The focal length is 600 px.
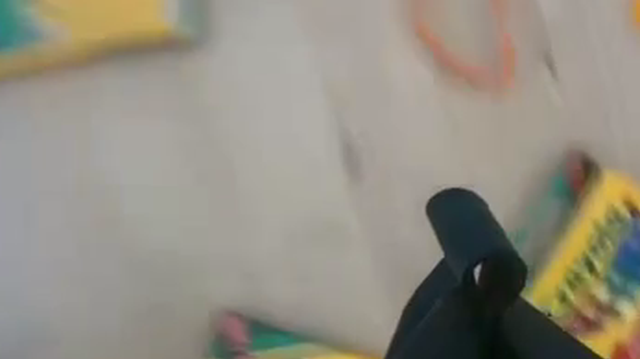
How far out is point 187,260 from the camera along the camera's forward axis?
0.840 ft

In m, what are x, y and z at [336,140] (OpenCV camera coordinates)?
(0.008, -0.016, 0.247)

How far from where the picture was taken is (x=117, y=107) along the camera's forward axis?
0.267 metres

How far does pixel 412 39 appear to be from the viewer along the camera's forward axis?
0.243m

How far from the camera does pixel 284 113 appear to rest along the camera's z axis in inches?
9.92

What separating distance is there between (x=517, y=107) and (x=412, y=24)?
54 mm

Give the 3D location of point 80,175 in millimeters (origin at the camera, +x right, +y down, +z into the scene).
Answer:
(-98, -1, 268)

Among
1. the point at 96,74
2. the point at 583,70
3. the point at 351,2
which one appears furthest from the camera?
the point at 96,74

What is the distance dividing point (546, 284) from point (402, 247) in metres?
0.058

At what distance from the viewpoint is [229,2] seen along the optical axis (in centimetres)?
26.0

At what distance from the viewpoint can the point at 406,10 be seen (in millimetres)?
244

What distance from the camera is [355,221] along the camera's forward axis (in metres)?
0.243

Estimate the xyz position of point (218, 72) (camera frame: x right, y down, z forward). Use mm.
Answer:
(-40, -44, 259)

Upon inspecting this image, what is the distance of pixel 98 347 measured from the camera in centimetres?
26.1

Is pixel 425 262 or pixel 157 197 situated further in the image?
pixel 157 197

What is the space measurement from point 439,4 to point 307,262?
118 mm

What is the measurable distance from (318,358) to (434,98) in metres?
0.113

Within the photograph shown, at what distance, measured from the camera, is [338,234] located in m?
0.244

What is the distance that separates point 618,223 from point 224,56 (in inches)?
6.76

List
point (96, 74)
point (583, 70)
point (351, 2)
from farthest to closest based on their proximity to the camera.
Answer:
point (96, 74), point (351, 2), point (583, 70)

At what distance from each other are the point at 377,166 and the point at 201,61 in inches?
3.35
